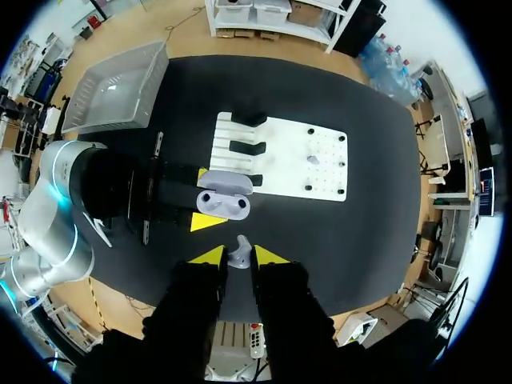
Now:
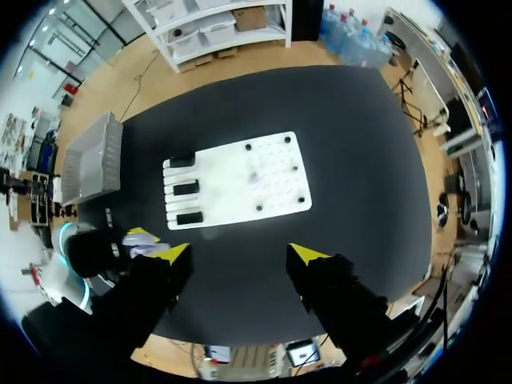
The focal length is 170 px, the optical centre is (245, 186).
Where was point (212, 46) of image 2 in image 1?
[258, 24]
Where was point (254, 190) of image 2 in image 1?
[307, 170]
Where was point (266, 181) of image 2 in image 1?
[318, 166]
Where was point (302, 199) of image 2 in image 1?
[342, 191]
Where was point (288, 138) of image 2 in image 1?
[342, 138]
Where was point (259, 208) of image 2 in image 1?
[308, 188]
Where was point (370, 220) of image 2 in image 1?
[378, 226]
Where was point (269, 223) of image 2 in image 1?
[310, 204]
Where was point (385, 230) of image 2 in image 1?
[386, 238]
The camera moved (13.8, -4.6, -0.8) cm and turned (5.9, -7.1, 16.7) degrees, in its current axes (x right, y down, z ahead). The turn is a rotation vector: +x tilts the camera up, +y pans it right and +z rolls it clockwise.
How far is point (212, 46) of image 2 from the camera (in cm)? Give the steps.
Match in image 1: (258, 24)
Lens distortion: too large to triangulate
Depth ≈ 113.8 cm
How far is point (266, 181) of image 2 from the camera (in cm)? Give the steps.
Match in image 1: (318, 166)
Lens distortion: too large to triangulate
Depth ≈ 32.1 cm
